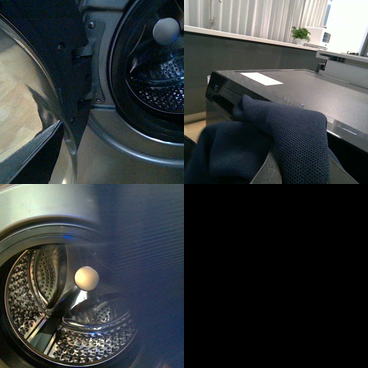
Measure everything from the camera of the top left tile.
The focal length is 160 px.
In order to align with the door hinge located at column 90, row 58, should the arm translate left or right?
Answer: Left
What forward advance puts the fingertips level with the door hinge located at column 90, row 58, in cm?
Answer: 19.9 cm
